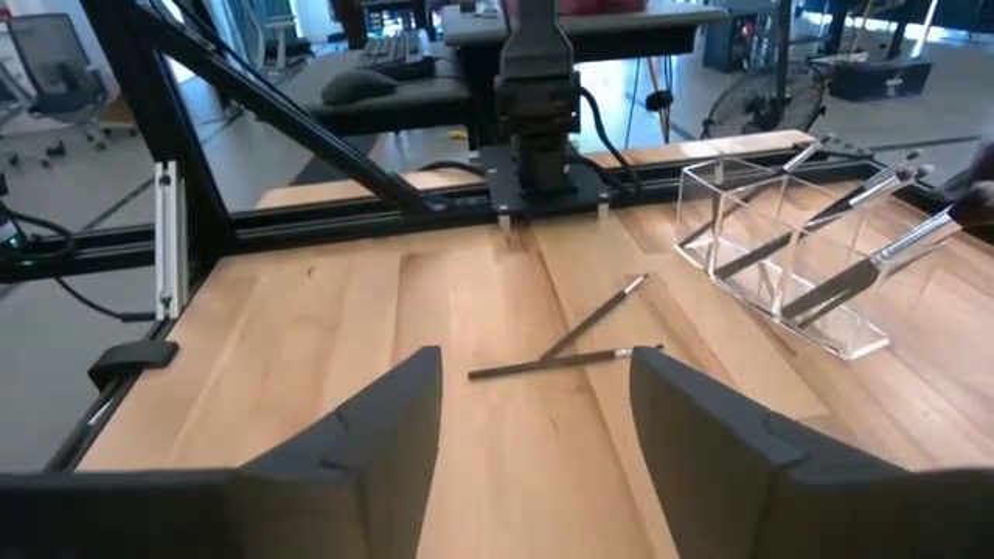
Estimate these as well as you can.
- After turning the image 90 degrees clockwise, is the brush near x=875, y=188 above or below the thin dark stick near x=618, y=295?
- Below
- For a viewer looking at a mirror reflection of this photo, which item sits on the left-hand side, the thin dark stick near x=618, y=295 or the brush near x=875, y=188?
- The brush
- Which is nearer to bumping into the bottom border of the picture: the thin dark stick near x=618, y=295 or the brush near x=875, y=188?
- The thin dark stick
